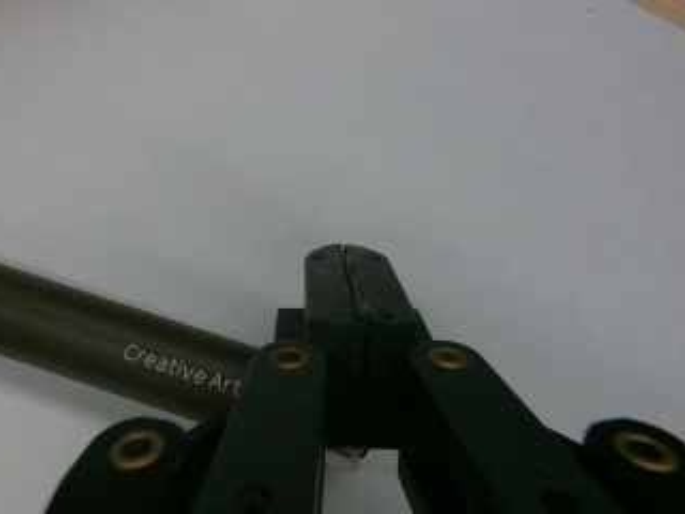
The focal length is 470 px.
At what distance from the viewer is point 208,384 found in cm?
8.0

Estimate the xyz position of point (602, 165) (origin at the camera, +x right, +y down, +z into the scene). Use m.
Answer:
(0.094, -0.033, 0.176)

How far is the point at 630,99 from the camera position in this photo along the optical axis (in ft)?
0.643

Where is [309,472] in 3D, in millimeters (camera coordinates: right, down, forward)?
(-4, 23, 50)

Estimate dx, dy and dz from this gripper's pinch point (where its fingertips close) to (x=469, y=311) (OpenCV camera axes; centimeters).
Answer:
(3.7, 0.9, 2.4)

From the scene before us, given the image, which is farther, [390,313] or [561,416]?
[561,416]

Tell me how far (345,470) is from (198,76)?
0.416ft

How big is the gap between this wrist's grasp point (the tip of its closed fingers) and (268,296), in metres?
0.022

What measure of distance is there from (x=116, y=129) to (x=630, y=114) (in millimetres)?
190

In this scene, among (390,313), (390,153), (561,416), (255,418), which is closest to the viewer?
(255,418)

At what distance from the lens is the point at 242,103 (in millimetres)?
149

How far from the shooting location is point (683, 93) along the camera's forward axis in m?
0.205

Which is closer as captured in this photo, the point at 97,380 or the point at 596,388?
the point at 97,380

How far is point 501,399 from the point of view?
64mm

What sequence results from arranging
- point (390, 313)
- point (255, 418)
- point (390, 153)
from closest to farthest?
point (255, 418) → point (390, 313) → point (390, 153)

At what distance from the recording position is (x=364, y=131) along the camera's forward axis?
0.156 metres

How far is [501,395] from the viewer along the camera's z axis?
6.5cm

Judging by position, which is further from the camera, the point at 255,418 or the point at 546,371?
the point at 546,371

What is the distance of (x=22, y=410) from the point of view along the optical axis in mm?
98

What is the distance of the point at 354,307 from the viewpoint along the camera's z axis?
0.081 meters

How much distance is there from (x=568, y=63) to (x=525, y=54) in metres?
0.019

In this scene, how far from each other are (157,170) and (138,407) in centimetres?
7.3

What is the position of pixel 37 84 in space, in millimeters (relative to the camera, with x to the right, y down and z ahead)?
(-94, -53, 135)

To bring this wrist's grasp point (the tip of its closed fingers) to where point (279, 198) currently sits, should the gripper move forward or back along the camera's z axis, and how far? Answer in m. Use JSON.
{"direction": "forward", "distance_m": 0.025}

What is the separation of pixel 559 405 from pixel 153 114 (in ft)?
0.476

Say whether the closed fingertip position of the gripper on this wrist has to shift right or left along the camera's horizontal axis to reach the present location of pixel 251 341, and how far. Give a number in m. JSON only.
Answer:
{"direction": "left", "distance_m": 0.022}
